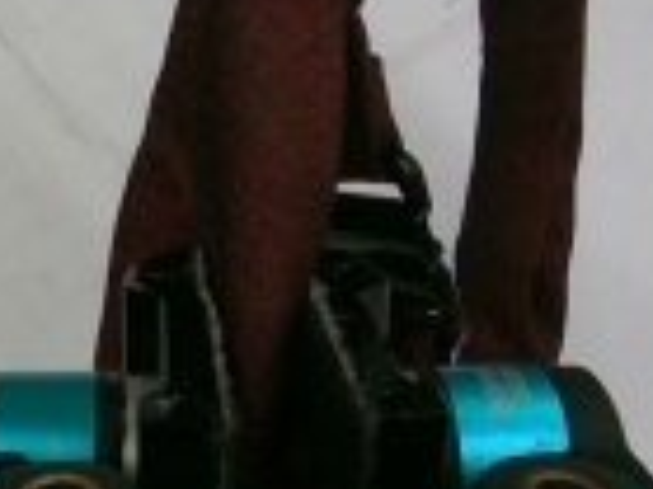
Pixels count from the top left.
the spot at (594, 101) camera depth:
277 millimeters
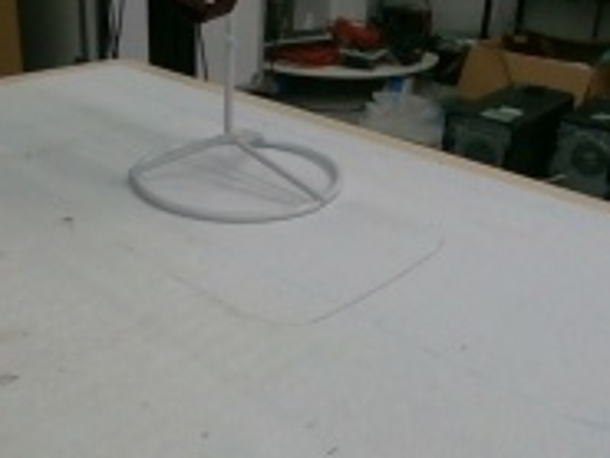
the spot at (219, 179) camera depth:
466 millimeters
